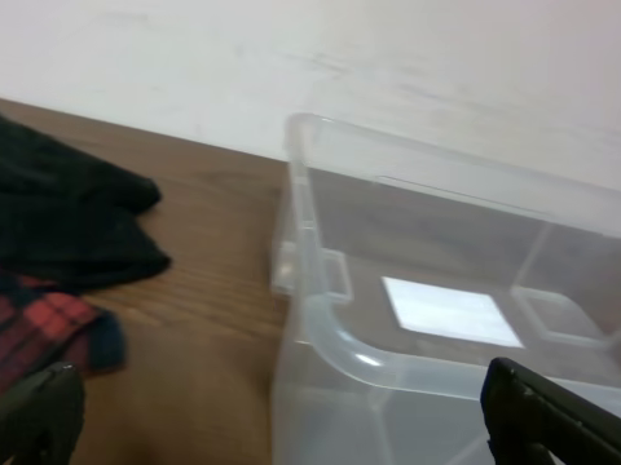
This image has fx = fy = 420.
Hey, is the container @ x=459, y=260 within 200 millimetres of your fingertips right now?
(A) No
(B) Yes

A

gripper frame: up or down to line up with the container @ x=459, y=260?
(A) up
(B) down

B

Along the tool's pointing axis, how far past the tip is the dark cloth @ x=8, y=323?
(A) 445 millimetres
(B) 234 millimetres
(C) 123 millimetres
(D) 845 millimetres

C

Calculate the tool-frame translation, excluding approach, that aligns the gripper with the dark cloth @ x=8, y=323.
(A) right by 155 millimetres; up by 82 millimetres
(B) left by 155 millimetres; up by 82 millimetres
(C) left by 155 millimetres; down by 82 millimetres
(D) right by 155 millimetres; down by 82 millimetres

C

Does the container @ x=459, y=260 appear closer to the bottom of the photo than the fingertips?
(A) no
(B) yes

A

